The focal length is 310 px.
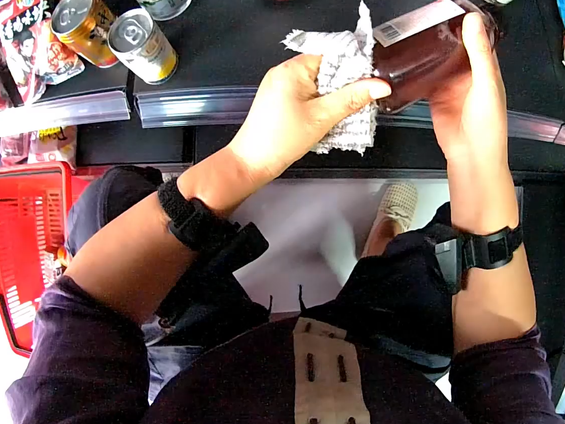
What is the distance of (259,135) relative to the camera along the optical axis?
0.781 ft

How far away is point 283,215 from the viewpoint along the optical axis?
2.441ft

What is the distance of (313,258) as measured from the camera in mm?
779

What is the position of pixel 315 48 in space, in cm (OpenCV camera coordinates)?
(2.3, -12.5, 21.3)

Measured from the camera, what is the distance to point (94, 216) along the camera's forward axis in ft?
0.939

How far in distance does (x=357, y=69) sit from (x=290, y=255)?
59.5 cm

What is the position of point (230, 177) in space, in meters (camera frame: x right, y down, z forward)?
(-0.041, -0.027, 0.241)

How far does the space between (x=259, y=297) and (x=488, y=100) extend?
27.17 inches

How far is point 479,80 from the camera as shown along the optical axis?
0.194 m

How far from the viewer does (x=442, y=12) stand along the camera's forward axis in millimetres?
188

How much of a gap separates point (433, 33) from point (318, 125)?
0.119m

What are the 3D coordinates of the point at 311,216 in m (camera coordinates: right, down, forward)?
(0.071, 0.012, 0.755)

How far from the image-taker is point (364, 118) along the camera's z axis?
0.735ft

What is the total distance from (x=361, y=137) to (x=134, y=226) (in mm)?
200

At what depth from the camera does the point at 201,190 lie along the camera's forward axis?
0.242 meters

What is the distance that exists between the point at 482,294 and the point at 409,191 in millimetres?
543

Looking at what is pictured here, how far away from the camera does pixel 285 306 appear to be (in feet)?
2.548

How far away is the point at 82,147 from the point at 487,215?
2.867 feet
